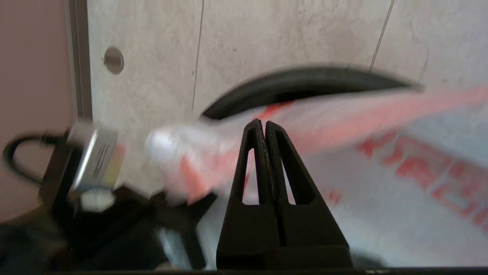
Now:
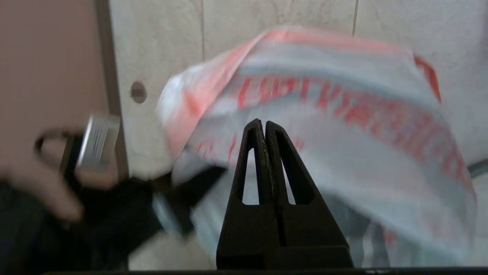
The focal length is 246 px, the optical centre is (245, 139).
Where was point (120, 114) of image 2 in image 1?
[89, 83]
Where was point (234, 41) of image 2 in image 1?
[240, 22]
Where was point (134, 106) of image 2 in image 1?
[107, 76]
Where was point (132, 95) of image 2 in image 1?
[105, 62]
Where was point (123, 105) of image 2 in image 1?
[93, 71]
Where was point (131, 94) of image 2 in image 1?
[104, 60]
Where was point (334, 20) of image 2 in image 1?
[362, 20]
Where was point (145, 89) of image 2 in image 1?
[122, 58]
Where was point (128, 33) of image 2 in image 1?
out of view
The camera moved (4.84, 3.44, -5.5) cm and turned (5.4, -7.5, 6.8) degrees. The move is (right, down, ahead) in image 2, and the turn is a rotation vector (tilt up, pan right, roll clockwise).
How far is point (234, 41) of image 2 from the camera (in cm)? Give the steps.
Same point in image 1: (240, 22)
Lens distortion: small
Corrected for the turn = (240, 22) rotated by (-5.4, 7.5, -6.8) degrees = (260, 49)
Disparity in x = 260 − 234 = 26 px
Pixels from centre = 260 − 245 = 15 px
Depth = (focal length × move right − pixels from centre × move ahead) ÷ disparity = (246 × 4.84 − 15 × (-5.5)) ÷ 26 = (1190.64 − (-82.5)) ÷ 26 = 1273.14 ÷ 26 = 49.0 cm
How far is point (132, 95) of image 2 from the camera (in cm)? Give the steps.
Same point in image 1: (105, 62)
Lens distortion: small
Corrected for the turn = (105, 62) rotated by (-5.4, 7.5, -6.8) degrees = (141, 104)
Disparity in x = 141 − 132 = 9 px, too small to triangulate
Depth by eye ≈ 67.9 cm
